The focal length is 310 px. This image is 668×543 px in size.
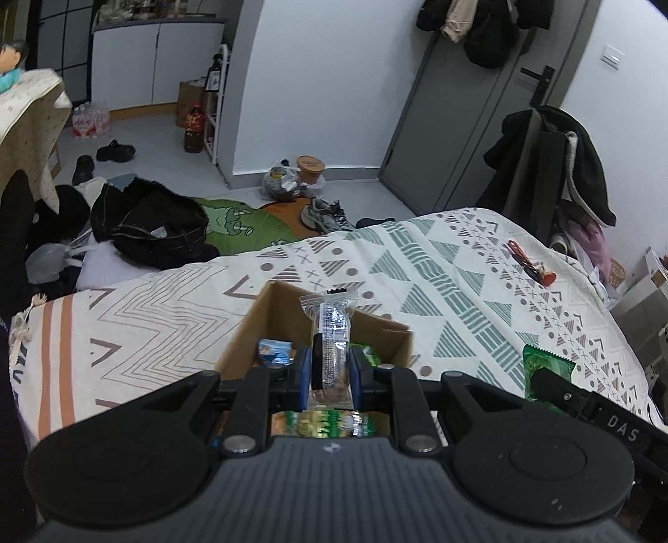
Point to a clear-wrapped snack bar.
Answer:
(331,334)

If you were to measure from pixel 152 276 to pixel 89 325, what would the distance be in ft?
0.367

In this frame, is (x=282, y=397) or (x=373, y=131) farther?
(x=373, y=131)

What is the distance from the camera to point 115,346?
28.9 cm

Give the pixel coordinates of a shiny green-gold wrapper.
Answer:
(326,424)

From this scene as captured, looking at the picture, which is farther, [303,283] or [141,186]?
[141,186]

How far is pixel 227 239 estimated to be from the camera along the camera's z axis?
3.634 feet

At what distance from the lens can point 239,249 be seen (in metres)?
1.085

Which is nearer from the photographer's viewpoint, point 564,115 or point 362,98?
point 564,115

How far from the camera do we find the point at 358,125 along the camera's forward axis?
4.845 feet

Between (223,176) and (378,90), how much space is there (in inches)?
35.12

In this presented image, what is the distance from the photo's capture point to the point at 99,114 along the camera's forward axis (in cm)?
136.9

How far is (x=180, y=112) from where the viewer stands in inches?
64.24

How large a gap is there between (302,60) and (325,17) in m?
0.223

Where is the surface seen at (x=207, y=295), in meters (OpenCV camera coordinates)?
(-0.157, 0.022, 0.375)

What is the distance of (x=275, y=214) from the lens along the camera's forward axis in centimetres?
128.7

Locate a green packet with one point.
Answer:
(368,353)

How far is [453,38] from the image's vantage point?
97.1 centimetres

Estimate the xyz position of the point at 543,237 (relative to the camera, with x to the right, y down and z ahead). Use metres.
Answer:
(0.597, -0.113, 0.718)

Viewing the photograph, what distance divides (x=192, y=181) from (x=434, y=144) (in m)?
1.234

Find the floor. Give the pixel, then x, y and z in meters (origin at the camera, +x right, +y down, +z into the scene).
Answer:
(177,164), at (-0.793, -0.588, 1.396)

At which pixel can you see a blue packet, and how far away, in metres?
(274, 351), 0.320 metres

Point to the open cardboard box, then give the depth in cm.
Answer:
(276, 309), 32.9 cm
